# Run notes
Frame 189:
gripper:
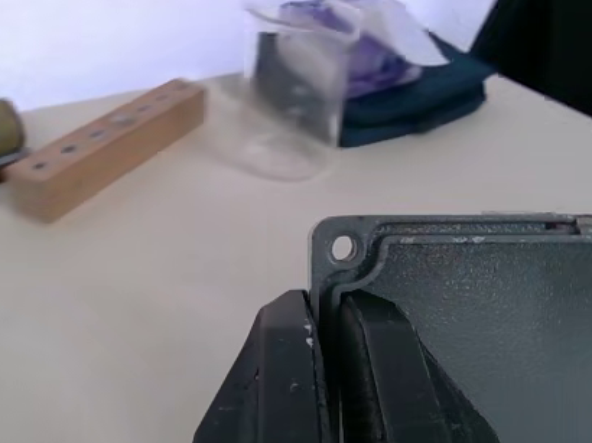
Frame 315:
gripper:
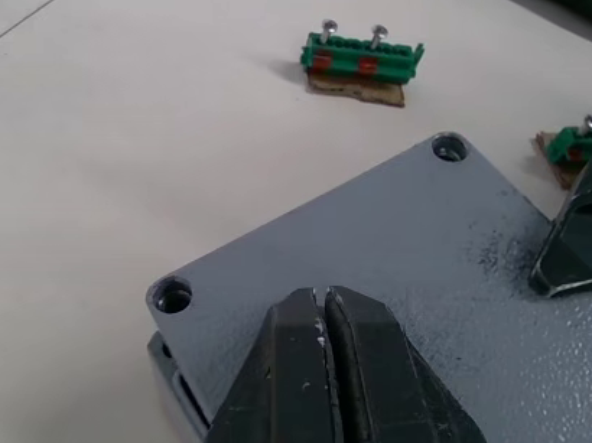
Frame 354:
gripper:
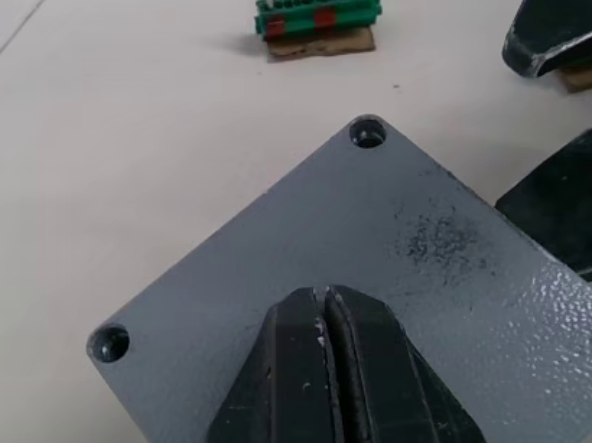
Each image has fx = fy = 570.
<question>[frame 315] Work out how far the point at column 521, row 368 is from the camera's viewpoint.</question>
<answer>100 mm.</answer>
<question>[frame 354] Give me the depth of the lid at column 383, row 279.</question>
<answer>107 mm.</answer>
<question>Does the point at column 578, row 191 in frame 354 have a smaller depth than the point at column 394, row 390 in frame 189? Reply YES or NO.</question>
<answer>NO.</answer>
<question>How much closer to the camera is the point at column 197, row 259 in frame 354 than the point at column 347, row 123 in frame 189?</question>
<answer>384 mm.</answer>
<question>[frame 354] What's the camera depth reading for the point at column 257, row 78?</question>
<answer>218 mm.</answer>
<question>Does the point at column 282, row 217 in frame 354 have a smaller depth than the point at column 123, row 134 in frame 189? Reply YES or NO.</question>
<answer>YES.</answer>
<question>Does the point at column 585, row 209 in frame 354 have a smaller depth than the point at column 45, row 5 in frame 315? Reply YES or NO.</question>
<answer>YES.</answer>
